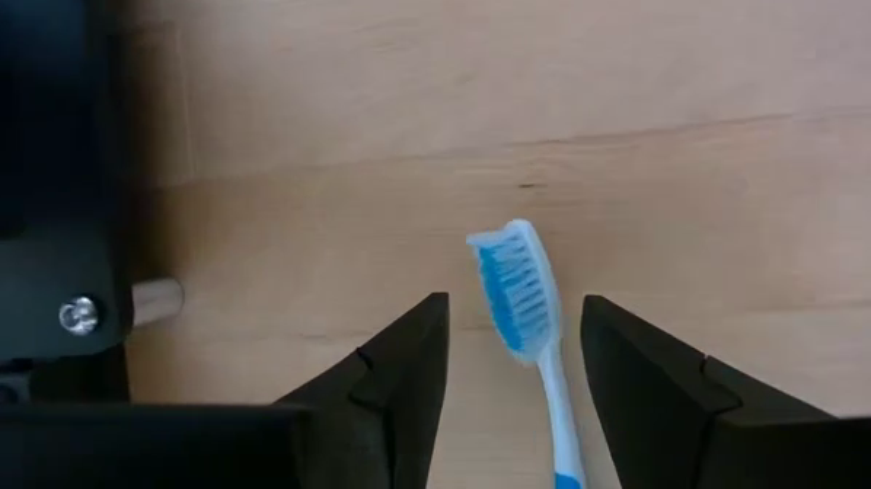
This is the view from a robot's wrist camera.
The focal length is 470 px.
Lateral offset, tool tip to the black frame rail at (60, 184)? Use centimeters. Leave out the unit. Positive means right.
-11.2

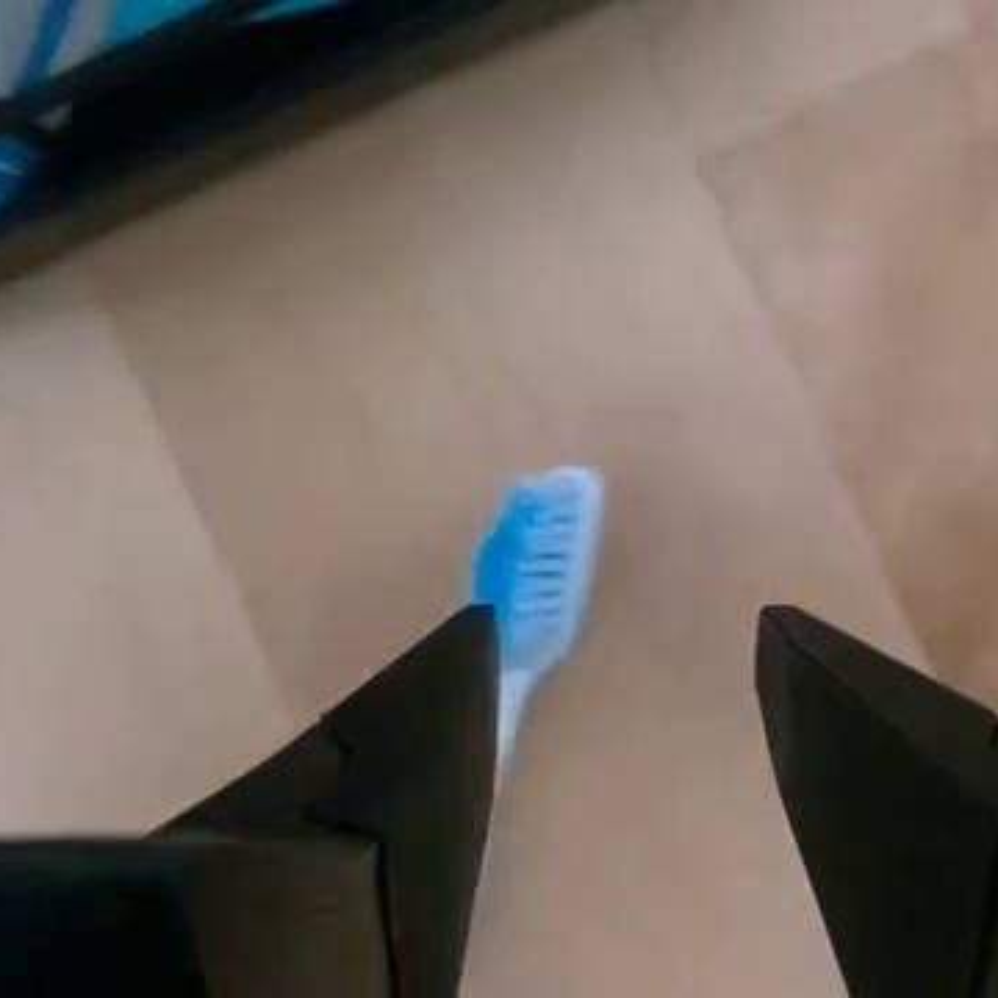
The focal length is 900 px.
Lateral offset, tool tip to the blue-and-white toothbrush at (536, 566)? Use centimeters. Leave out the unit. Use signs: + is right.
-1.3

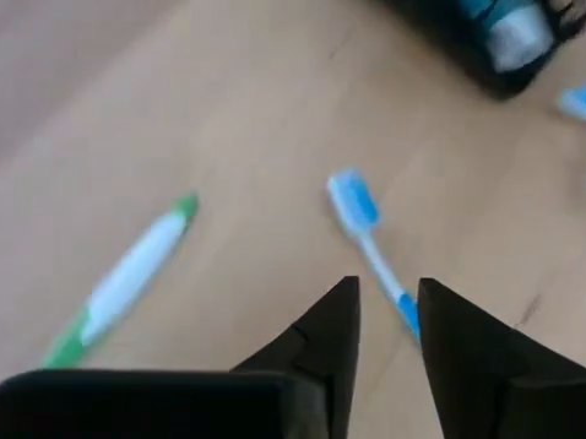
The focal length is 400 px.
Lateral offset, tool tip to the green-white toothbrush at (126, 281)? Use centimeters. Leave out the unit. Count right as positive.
-10.6

